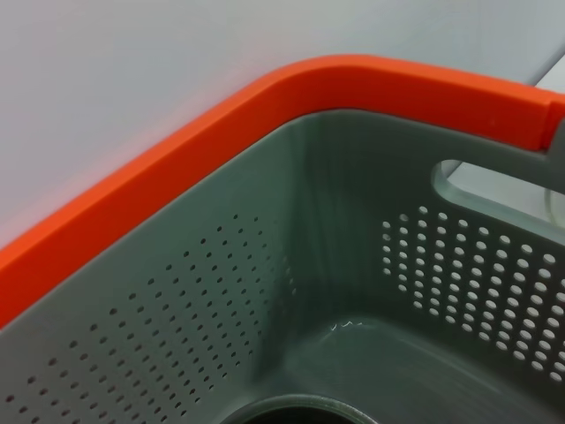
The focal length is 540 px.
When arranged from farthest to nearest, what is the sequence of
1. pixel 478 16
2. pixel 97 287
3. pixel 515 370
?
pixel 478 16, pixel 515 370, pixel 97 287

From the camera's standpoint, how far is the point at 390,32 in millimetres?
312

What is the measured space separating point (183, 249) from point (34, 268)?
0.066m

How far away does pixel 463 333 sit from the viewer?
1.020ft

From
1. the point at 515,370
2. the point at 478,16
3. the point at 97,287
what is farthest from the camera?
the point at 478,16

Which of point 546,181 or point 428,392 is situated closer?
point 546,181

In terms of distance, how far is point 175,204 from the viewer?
232mm

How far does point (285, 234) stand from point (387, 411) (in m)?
0.123

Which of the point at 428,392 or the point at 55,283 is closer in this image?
the point at 55,283

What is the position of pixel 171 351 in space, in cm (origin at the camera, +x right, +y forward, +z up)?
(-5.3, 27.3, -6.8)

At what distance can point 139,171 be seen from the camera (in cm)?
21.5

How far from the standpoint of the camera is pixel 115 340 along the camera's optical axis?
0.242 metres

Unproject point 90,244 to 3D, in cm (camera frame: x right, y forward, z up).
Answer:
(-7.3, 21.1, -1.1)

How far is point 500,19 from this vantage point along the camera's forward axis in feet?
1.329

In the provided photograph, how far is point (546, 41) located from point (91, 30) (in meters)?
0.436

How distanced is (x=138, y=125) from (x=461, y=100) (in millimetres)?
129

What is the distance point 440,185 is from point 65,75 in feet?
0.546

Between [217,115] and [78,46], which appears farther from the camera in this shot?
[217,115]

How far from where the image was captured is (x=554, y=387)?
28.5 cm

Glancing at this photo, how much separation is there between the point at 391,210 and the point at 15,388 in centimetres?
19.0

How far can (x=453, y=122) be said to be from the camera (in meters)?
0.224

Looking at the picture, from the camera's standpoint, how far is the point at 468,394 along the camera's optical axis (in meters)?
0.315

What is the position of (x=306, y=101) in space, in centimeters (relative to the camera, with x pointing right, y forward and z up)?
(1.4, 25.4, 5.4)
